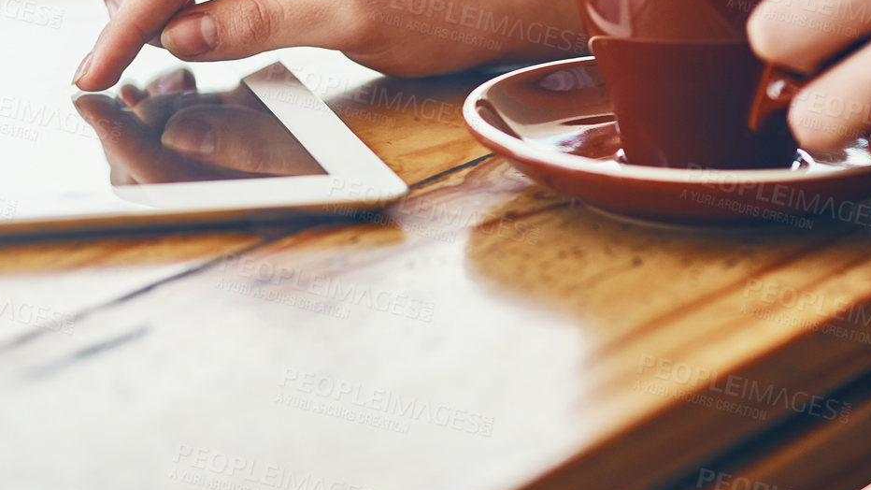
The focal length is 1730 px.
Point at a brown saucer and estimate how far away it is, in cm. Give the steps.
Pixel: (600, 176)
Opposite edges: (464, 111), (863, 215)
Apparent size = √((863 - 464)² + (215 - 111)²) = 412 px
Actual size ≈ 11.1 cm
Depth = focal length · actual size / apparent size = 1730 · 11.1 / 412 = 46.6 cm
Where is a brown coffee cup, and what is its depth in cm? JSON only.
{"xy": [692, 18], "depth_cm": 46.3}
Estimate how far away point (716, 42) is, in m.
0.465
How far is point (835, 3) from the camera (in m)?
0.442
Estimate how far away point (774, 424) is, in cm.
41.9
